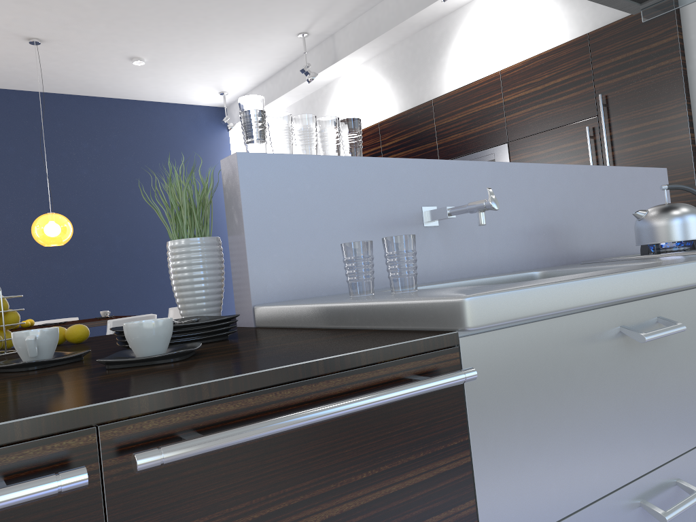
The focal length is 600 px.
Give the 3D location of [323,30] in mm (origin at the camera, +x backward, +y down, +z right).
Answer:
(-6250, -2386, -257)

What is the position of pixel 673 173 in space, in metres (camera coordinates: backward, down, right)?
(-3.90, -0.56, 2.11)

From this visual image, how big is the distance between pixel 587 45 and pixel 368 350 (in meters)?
4.21

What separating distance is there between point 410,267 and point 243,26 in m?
5.38

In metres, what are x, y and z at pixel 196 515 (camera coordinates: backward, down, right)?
(-0.68, 0.29, -0.17)

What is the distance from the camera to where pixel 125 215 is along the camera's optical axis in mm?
7617

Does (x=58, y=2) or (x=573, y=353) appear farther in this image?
(x=58, y=2)

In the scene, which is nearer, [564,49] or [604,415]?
[604,415]

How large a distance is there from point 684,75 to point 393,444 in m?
3.89

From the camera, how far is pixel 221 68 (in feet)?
23.1

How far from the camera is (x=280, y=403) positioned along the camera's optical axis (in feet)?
2.48

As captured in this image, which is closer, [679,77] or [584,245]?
[584,245]

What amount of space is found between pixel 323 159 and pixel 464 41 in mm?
4142

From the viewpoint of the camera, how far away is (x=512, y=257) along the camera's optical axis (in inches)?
83.5

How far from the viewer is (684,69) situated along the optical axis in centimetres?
383

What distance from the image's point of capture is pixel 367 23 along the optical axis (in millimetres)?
5910

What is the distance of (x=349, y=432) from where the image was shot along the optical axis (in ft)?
2.67

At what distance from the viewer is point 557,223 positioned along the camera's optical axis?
229 cm

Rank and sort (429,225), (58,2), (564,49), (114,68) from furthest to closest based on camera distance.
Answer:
(114,68), (58,2), (564,49), (429,225)

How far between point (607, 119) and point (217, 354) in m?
4.01

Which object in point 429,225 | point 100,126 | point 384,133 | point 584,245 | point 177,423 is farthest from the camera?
point 100,126

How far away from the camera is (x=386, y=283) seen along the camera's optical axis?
1.78 meters

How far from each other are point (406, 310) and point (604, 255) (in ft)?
5.59
